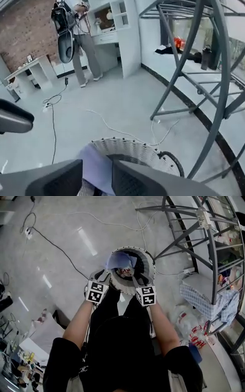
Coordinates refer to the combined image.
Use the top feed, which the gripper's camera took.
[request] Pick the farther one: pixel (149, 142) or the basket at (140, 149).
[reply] Pixel (149, 142).
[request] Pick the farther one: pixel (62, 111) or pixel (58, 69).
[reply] Pixel (58, 69).
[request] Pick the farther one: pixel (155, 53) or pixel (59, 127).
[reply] Pixel (155, 53).
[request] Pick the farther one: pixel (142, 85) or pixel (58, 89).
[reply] Pixel (58, 89).
